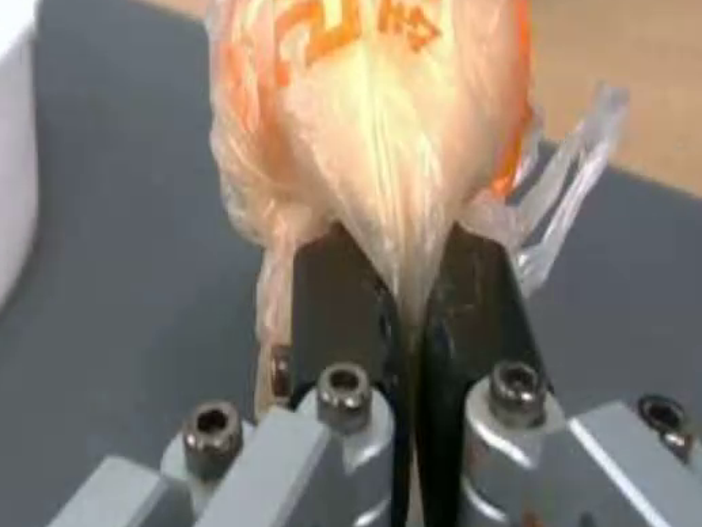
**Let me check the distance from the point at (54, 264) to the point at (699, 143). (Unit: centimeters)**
32.6 cm

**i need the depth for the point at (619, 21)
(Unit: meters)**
0.441 m

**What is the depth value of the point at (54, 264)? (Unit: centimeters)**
27.8 cm

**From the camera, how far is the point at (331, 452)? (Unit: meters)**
0.080 m

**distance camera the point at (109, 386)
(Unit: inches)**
9.5 in

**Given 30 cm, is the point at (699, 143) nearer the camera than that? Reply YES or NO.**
NO

